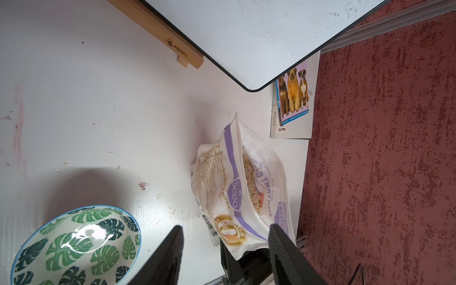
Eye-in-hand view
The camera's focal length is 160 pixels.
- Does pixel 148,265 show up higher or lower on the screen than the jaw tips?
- In the photo, pixel 148,265 appears lower than the jaw tips.
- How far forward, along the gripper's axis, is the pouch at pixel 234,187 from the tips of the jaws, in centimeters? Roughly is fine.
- The approach depth from the fingertips to the pouch at pixel 234,187 is about 6 cm.
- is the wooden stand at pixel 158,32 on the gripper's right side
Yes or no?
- no
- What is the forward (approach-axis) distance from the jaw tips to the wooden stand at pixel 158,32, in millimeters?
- The axial distance from the jaws to the wooden stand at pixel 158,32 is 207 mm.
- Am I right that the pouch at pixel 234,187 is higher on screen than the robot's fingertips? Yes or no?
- Yes.
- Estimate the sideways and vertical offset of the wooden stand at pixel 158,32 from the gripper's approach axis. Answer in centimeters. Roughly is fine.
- The alignment correction needed for the wooden stand at pixel 158,32 in the end effector's frame is 10 cm left and 12 cm up.
